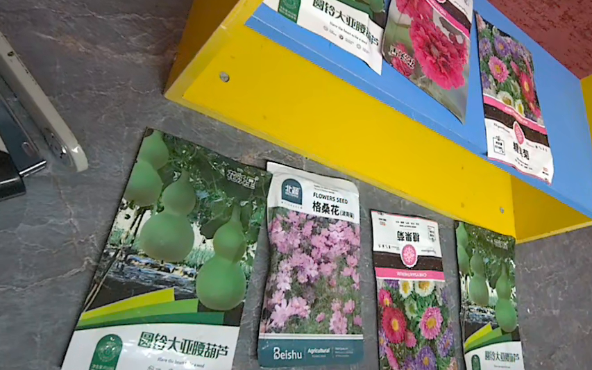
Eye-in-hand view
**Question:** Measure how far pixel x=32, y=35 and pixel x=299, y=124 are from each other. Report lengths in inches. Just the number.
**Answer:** 9.0

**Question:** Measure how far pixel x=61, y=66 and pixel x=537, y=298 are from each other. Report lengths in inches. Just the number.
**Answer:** 24.9

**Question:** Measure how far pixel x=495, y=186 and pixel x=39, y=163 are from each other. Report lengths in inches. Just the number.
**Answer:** 21.3

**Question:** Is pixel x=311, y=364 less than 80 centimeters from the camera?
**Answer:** Yes

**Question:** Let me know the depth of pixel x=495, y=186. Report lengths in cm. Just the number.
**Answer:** 64.3

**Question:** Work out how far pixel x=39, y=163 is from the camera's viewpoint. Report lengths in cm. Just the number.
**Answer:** 35.2

